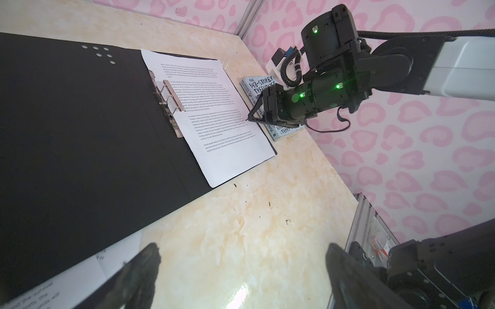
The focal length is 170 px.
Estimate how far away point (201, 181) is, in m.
0.29
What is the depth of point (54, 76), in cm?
24.1
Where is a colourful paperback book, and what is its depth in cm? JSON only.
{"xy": [253, 84], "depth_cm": 49.9}
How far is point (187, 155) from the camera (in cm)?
29.7
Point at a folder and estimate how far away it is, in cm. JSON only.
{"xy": [100, 170], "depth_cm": 22.0}
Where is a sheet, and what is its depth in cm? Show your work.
Pixel: (227, 142)
Edges: (182, 57), (243, 171)
Size in pixels = sqrt((243 - 182)^2 + (171 - 57)^2) = 129 px
Actual size: about 29.5 cm
Distance from the camera = focal length * actual size / size in pixels = 170 * 29.5 / 129 = 38.9 cm
